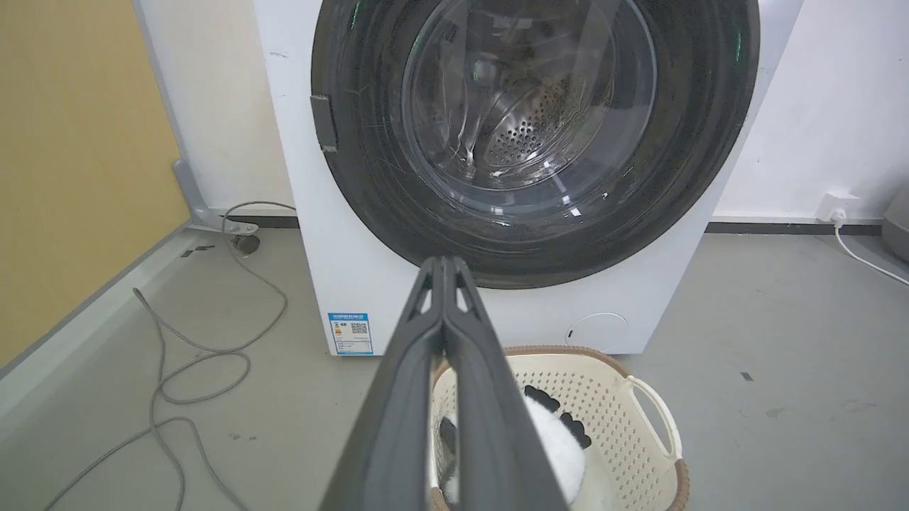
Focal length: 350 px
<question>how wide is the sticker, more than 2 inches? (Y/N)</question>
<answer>Y</answer>
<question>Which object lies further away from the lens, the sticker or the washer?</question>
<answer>sticker</answer>
